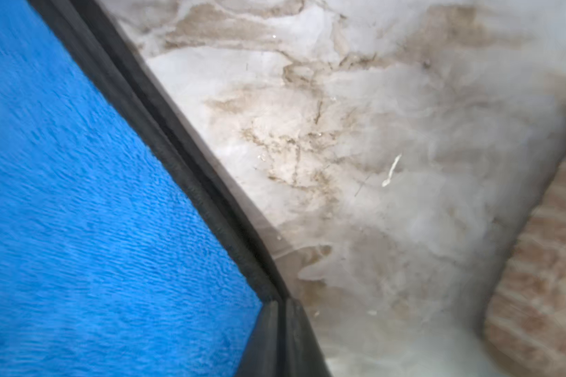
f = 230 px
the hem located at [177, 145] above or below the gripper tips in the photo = above
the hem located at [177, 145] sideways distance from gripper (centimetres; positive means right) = -5
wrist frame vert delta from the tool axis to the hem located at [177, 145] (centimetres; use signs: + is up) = 5
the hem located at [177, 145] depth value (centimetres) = 11
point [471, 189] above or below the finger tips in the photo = above
